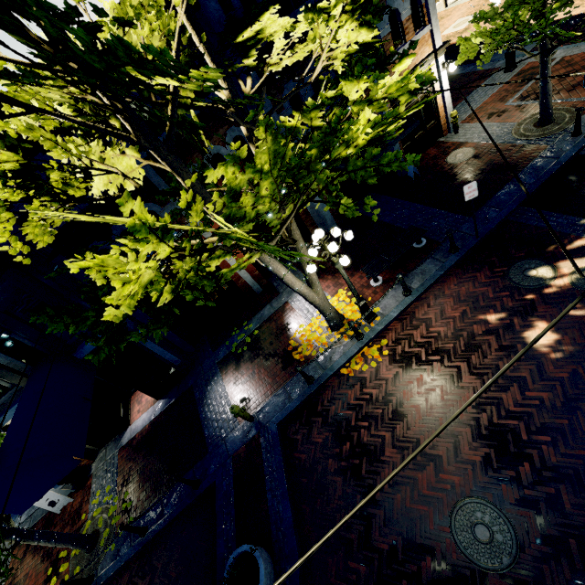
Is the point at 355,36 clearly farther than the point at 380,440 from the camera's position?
No

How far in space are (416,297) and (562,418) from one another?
4156 mm

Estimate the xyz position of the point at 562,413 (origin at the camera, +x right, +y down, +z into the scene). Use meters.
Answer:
(5.21, 2.34, 5.64)

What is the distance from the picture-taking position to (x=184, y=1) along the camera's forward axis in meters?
4.17

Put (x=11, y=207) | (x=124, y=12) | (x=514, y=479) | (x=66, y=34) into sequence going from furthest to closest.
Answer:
(x=11, y=207), (x=514, y=479), (x=124, y=12), (x=66, y=34)

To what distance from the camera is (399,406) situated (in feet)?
23.7

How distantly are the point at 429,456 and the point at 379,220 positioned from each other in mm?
8619

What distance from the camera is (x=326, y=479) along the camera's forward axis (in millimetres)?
7047

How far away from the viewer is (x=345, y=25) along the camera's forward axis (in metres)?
5.76

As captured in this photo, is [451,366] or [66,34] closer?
[66,34]

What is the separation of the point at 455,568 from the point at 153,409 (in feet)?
35.4

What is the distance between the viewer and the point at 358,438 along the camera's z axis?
7258 millimetres

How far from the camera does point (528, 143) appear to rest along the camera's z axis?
1034 centimetres

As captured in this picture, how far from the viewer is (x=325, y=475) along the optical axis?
711cm

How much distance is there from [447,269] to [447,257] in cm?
50

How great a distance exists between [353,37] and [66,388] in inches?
445

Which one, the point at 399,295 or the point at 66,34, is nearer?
the point at 66,34

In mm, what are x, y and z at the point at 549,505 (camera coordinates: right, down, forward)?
(4405, 3638, 5008)

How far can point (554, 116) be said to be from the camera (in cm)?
1052

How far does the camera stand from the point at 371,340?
873cm

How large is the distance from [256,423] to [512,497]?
6.22 meters

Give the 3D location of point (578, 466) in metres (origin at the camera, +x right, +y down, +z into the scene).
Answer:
(4.99, 3.04, 5.11)

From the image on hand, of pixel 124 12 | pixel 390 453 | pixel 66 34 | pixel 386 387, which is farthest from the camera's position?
pixel 386 387
